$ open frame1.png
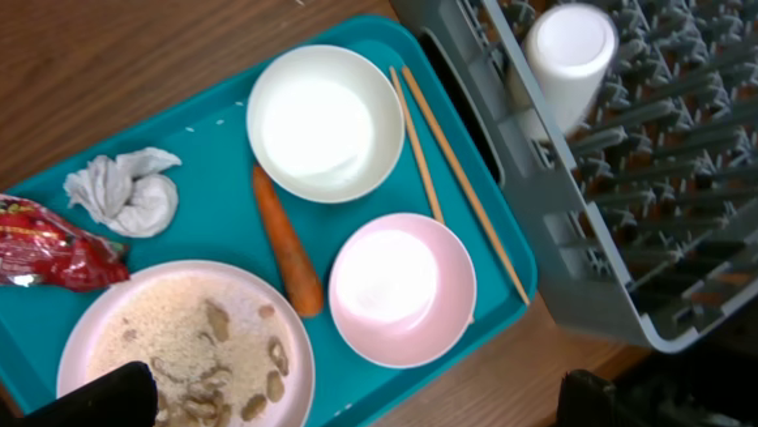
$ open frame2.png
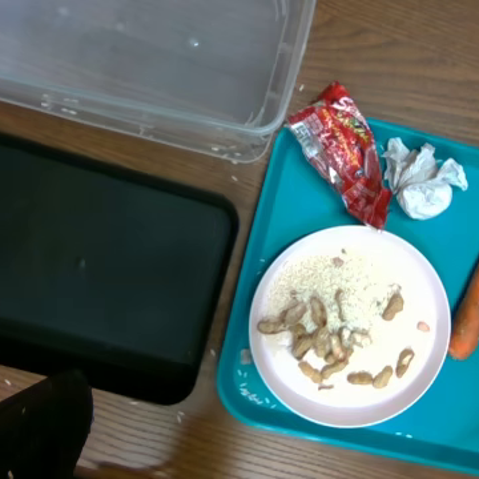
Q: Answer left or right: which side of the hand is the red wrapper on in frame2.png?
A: right
